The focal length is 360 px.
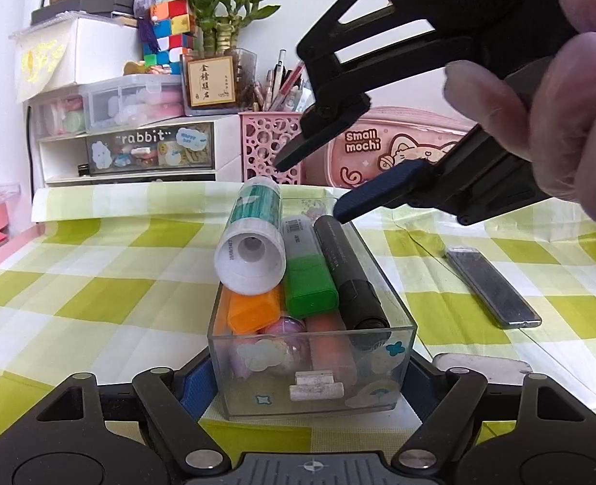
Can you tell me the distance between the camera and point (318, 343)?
12.0 cm

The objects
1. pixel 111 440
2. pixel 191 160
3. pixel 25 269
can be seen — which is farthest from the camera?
pixel 191 160

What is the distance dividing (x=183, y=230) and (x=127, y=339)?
160 millimetres

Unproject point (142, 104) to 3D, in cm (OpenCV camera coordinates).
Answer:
(-16.0, -14.3, 32.9)

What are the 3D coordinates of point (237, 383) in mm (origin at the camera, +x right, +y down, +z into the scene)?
(-23, 52, 125)

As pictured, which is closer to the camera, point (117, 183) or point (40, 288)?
point (40, 288)

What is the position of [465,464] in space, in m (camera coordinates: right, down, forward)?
(0.030, 0.040, 0.051)

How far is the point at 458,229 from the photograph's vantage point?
33.5cm

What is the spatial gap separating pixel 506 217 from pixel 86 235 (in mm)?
427

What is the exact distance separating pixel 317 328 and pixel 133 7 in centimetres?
47.6

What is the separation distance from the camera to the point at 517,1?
0.082 metres

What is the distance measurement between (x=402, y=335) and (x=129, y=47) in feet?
1.392

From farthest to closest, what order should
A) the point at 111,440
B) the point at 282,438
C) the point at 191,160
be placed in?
the point at 191,160 → the point at 282,438 → the point at 111,440

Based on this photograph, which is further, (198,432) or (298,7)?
(298,7)

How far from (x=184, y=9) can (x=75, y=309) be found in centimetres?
36.6

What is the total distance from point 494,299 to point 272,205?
0.156 meters

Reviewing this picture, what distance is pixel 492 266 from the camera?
25.5 cm

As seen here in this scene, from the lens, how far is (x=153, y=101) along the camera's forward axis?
34.3 centimetres

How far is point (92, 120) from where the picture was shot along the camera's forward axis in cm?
31.4

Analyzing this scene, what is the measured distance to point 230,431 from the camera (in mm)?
128

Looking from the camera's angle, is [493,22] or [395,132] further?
[395,132]

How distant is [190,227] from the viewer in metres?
0.332

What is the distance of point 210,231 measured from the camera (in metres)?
0.324
